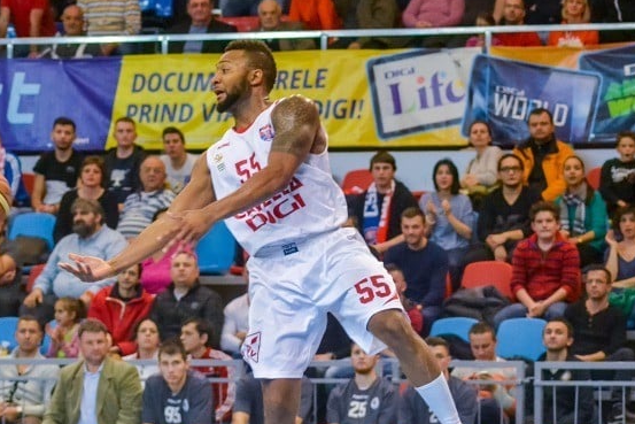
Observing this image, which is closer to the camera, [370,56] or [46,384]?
[46,384]

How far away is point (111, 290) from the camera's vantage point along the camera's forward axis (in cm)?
1350

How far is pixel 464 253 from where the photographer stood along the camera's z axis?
13911 mm

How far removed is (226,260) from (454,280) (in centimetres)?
217

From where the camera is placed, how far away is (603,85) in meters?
14.9

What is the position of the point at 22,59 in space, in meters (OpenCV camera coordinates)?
(-3.04, -1.57, 16.40)

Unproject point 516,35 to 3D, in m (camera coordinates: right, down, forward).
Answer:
(1.94, -1.73, 15.75)

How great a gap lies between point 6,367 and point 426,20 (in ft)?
19.0

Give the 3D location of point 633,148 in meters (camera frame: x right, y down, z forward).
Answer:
(2.77, -0.55, 14.19)

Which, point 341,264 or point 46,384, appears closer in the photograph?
point 341,264

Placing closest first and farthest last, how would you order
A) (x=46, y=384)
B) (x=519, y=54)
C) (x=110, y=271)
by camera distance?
(x=110, y=271), (x=46, y=384), (x=519, y=54)

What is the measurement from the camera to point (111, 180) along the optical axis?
1516 cm

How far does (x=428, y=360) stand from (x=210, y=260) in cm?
744

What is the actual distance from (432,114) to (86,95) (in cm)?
355

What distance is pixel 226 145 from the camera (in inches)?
296

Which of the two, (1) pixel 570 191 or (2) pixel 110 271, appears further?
(1) pixel 570 191

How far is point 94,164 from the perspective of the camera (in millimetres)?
14698

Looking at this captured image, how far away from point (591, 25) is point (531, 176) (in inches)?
62.0

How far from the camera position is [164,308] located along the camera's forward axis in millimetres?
13217

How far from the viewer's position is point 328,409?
11.8 metres

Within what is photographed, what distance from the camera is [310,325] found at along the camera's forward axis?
750 centimetres

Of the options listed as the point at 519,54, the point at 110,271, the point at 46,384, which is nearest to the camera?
the point at 110,271

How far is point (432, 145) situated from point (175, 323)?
3.51m
